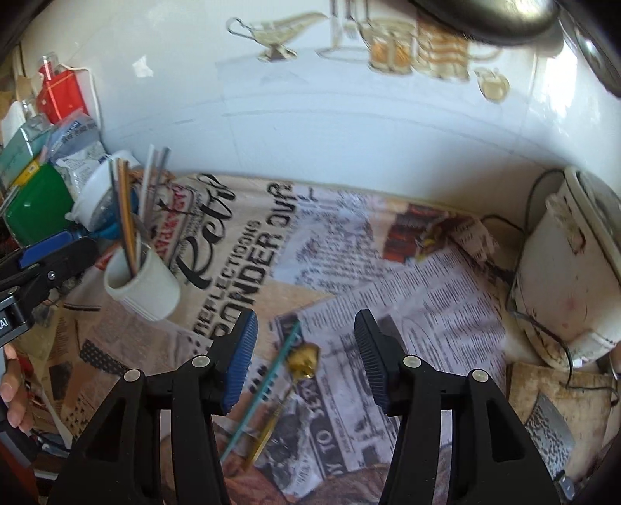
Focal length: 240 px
1. Along the viewing direction, how far away is the spot at 170,131?
A. 23.7 centimetres
B. 54.8 centimetres
C. 36.1 centimetres
D. 83.2 centimetres
C
2. Along the viewing direction, how far away is the spot at 204,258?
A. 36.6 centimetres
B. 57.4 centimetres
C. 89.8 centimetres
A
3. Along the viewing direction, how far away is the spot at 328,178?
A. 76.2 centimetres
B. 37.3 centimetres
B
4. Along the viewing direction, how far away is the spot at 243,455?
A. 19.3 centimetres
B. 58.4 centimetres
C. 101.5 centimetres
D. 33.6 centimetres
A
5. Along the viewing direction, how far away is the spot at 179,297?
A. 151.6 centimetres
B. 32.2 centimetres
C. 69.9 centimetres
D. 14.8 centimetres
B
